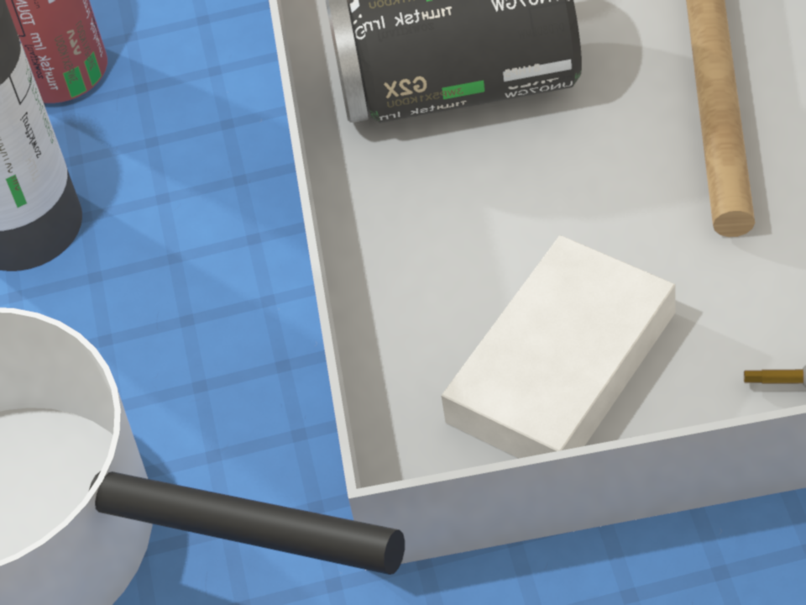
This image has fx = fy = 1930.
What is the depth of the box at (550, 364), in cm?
115.5
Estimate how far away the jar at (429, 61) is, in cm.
119.4
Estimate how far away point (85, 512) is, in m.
0.982
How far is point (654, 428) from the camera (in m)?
1.080
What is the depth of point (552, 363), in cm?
107.9
